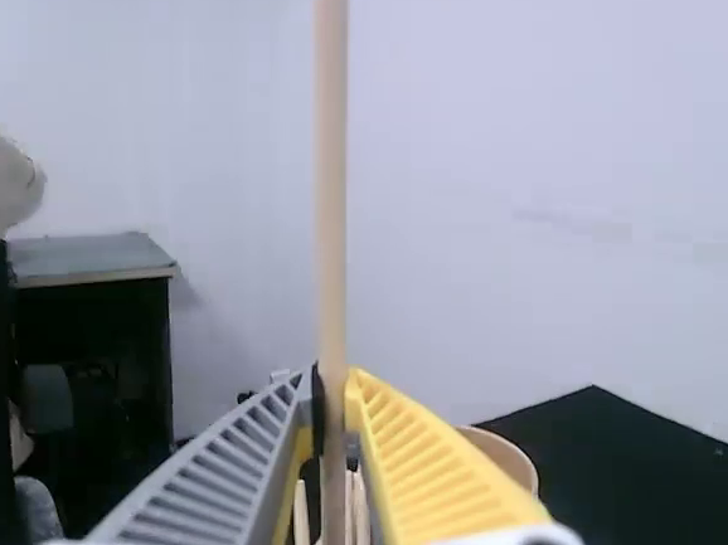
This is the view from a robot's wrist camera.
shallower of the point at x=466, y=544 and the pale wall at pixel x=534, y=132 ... point at x=466, y=544
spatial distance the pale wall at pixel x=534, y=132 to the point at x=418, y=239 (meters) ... 0.274
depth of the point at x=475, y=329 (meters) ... 0.877
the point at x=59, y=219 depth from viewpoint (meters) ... 1.314
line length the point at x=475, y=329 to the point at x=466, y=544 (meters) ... 0.818
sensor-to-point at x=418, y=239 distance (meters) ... 0.950
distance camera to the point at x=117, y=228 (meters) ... 1.354
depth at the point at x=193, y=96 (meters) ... 1.331
